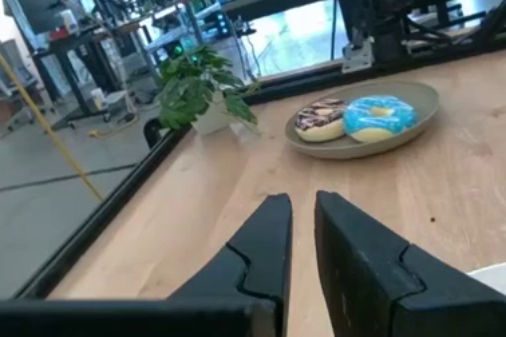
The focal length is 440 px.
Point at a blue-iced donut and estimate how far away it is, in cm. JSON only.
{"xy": [378, 117], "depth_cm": 49.6}
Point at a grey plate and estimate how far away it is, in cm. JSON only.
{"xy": [416, 94], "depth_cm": 57.4}
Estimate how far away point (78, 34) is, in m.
4.00
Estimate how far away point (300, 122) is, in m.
0.57
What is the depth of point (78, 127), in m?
4.20
